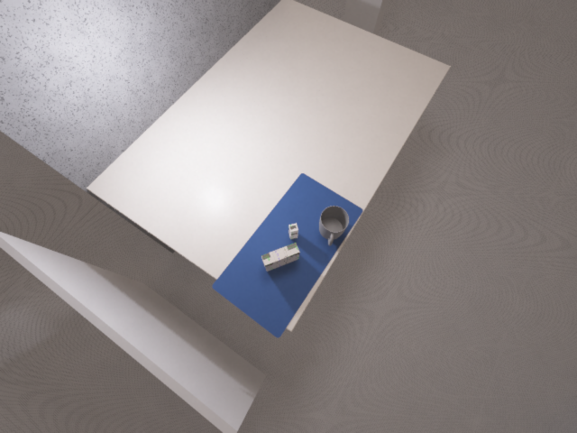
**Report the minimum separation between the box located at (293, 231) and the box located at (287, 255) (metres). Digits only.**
0.039

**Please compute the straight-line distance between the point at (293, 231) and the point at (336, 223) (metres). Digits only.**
0.175

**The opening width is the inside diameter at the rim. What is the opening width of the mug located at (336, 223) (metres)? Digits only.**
0.087

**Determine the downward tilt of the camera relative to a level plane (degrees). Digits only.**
68

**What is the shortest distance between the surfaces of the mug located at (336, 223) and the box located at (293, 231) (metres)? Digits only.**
0.074

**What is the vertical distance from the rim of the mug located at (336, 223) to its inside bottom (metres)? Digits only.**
0.086

